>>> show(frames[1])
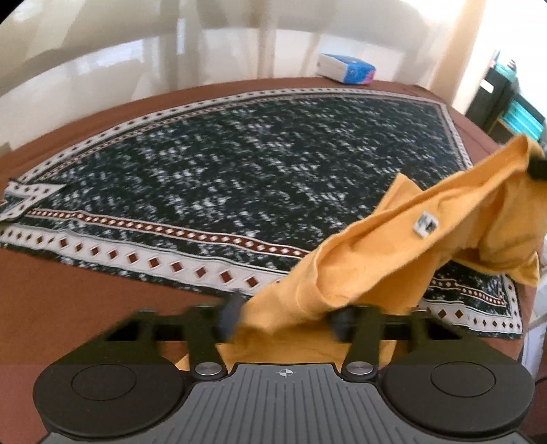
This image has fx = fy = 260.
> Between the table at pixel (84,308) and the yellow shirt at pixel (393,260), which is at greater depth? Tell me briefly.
The table.
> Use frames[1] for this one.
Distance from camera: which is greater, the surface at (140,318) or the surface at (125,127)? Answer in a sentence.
It's the surface at (125,127).
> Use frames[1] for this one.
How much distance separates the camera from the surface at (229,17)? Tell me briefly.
Depth: 0.355 m.
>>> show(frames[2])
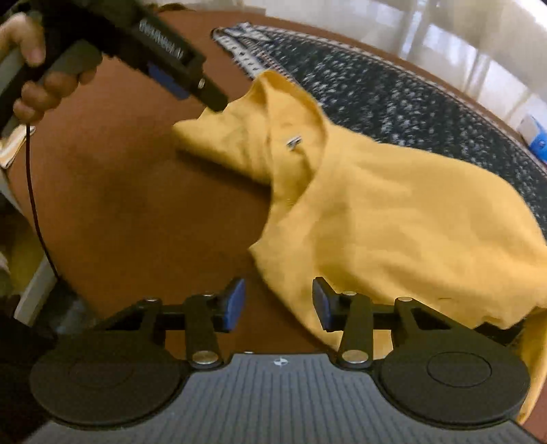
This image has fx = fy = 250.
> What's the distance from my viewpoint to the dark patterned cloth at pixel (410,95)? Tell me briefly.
Somewhere near 0.313 m.
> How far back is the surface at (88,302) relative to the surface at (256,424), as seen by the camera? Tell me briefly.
0.107 m behind.
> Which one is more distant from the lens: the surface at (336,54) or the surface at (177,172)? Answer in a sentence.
The surface at (336,54) is the more distant one.
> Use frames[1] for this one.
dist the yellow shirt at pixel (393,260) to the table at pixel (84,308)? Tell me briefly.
approx 0.214 m
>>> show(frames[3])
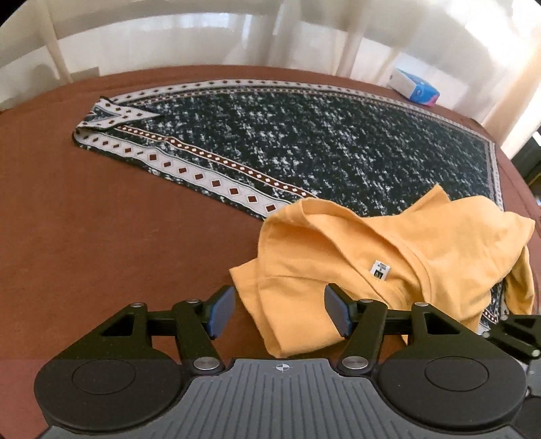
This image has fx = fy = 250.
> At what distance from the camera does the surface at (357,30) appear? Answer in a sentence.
It's about 0.406 m away.
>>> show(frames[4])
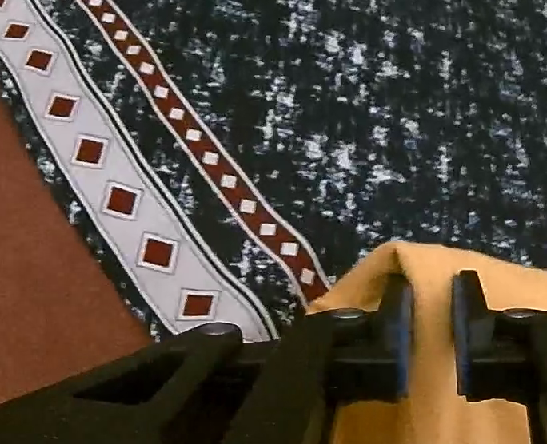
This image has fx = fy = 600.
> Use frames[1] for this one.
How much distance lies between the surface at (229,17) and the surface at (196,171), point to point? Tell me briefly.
Estimated: 0.335 m.
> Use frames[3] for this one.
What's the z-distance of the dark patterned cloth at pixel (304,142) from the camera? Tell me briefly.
Looks like 0.309 m.
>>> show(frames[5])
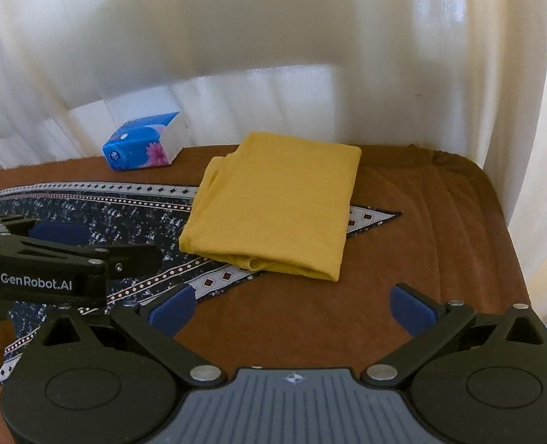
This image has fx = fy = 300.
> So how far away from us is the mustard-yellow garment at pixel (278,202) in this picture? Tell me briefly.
0.304 m.
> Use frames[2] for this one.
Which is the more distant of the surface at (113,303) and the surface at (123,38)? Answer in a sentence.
The surface at (113,303) is further.
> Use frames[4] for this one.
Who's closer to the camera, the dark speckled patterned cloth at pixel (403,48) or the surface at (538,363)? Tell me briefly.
Looks like the surface at (538,363).
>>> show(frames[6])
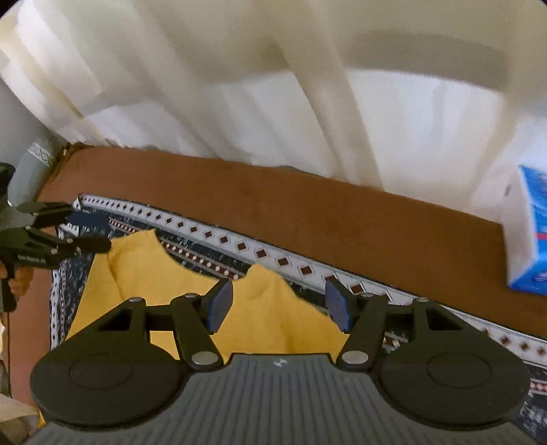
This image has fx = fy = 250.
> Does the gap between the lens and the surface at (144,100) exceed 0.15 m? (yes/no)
Yes.
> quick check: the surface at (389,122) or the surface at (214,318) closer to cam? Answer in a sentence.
That's the surface at (214,318).
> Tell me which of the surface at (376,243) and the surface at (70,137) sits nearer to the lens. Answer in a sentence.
The nearer one is the surface at (376,243).
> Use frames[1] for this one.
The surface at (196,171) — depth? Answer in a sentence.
The surface at (196,171) sits about 0.258 m away.
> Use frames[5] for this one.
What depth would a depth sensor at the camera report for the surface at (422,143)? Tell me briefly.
0.389 m or so.
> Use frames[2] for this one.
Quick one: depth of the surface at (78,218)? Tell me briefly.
0.179 m from the camera.
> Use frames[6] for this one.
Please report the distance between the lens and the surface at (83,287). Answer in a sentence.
It's 0.295 m away.
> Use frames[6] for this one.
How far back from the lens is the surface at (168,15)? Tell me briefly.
About 0.152 m.
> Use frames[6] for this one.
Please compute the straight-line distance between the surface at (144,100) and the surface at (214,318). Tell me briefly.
About 0.333 m, straight-line.
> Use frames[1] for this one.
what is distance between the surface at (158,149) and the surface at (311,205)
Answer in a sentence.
I get 0.188 m.
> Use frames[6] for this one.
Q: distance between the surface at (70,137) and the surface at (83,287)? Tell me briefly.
Roughly 0.639 m in a straight line.
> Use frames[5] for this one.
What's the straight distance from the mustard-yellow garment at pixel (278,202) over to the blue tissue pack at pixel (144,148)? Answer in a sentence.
It comes to 0.251 m.
